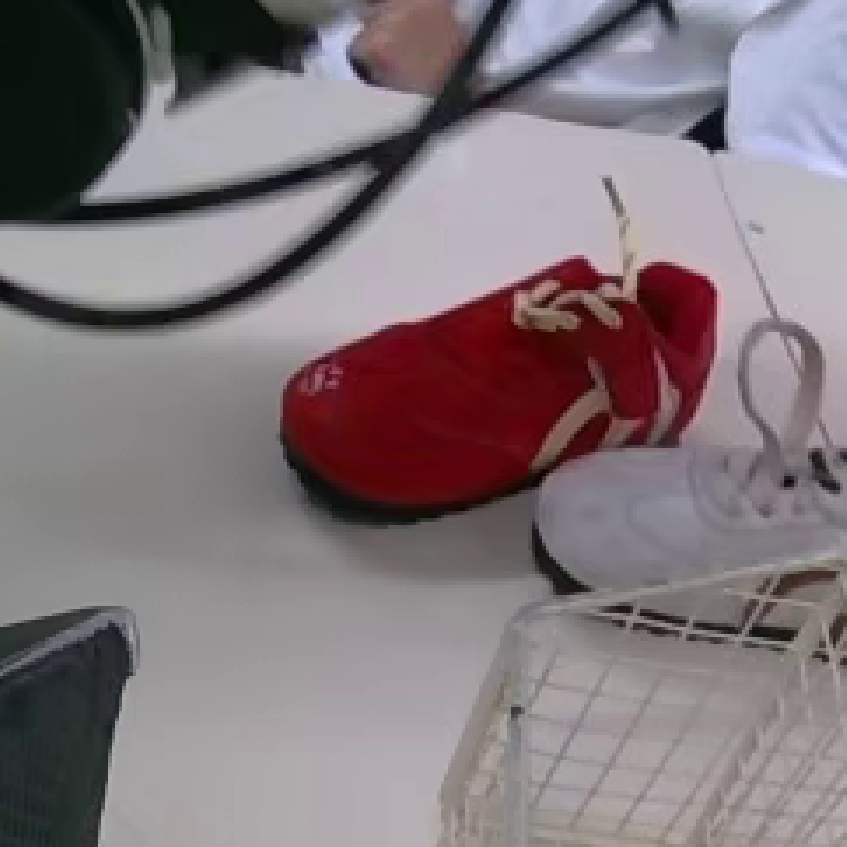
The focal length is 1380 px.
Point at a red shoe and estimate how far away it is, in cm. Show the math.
Pixel: (449, 411)
Edge pixels: (476, 298), (535, 482)
Size in pixels = √((535 − 476)² + (482 − 298)²) = 193 px
Actual size ≈ 6.2 cm
Depth = focal length × actual size / size in pixels = 1380 × 6.2 / 193 = 44.3 cm
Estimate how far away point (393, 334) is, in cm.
43.0
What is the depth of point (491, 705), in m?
0.30
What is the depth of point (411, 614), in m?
0.41
